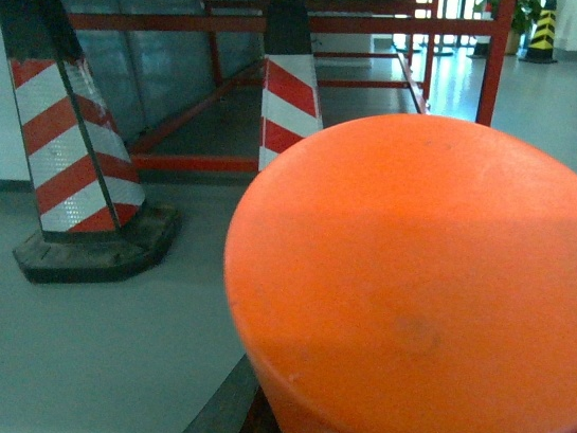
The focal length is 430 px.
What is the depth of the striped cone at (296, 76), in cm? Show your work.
Physical size ≈ 11.2 cm
Opposite edges: (264, 75), (314, 77)
Size in pixels = sqrt((314 - 264)^2 + (77 - 75)^2) = 50 px
Distance = focal length * physical size / size in pixels = 430 * 11.2 / 50 = 96.3 cm
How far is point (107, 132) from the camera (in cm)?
105.0
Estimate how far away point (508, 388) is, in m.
0.07
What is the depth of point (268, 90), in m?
0.97
